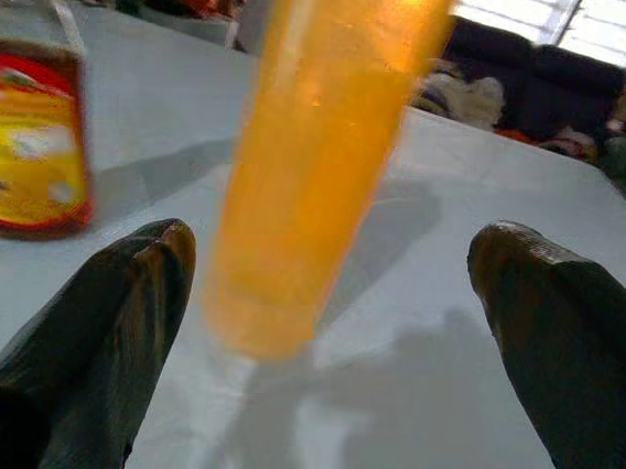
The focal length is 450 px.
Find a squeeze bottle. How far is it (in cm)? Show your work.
Position in the image: (317, 151)
Opposite edges: (244, 124), (385, 167)
Span in pixels = √((385 - 244)² + (167 - 124)²) = 147 px
Real span ≈ 5.3 cm
Distance = focal length · real span / span in pixels = 450 · 5.3 / 147 = 16.2 cm
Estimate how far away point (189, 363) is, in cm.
17.5
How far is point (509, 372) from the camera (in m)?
0.086
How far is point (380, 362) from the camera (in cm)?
20.2
